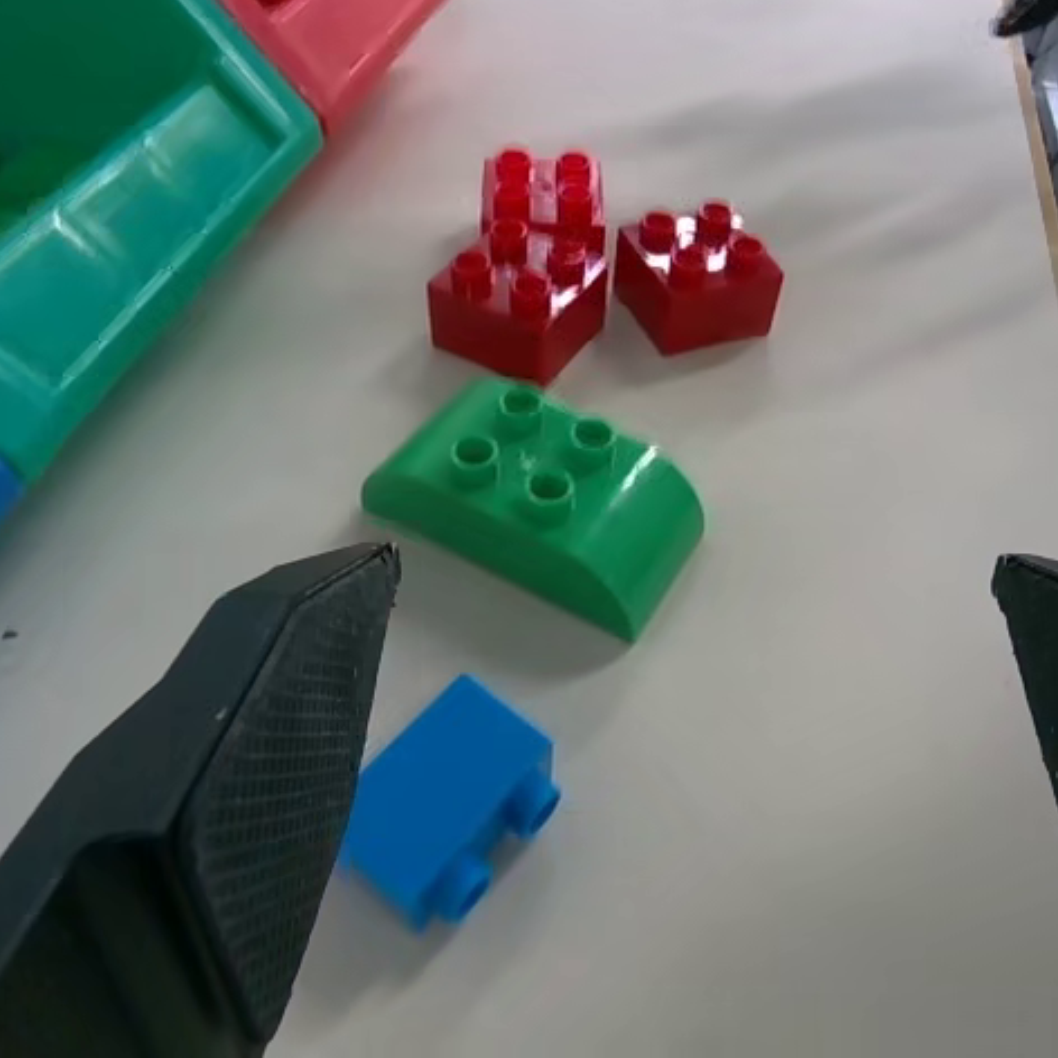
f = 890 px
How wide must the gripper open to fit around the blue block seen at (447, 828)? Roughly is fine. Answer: 0.02 meters.
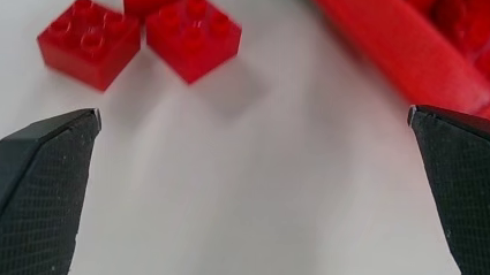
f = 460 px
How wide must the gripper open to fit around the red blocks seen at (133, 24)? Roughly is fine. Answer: 0.04 meters.
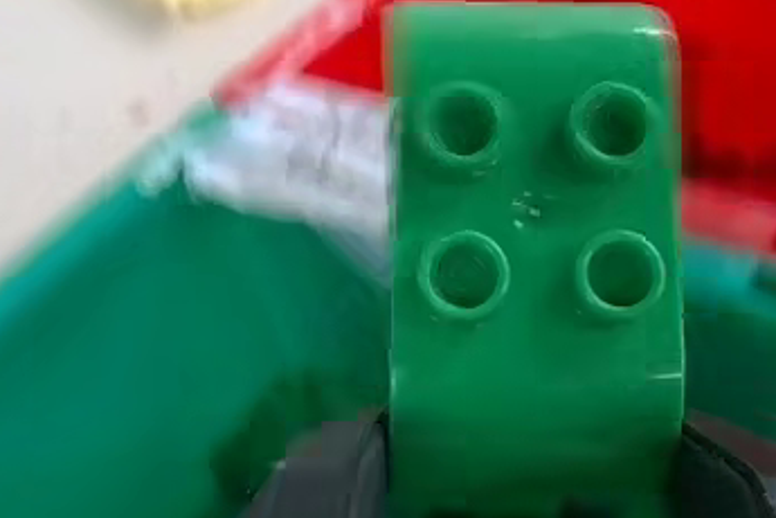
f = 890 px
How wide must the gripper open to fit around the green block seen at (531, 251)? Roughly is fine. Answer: 0.03 meters.
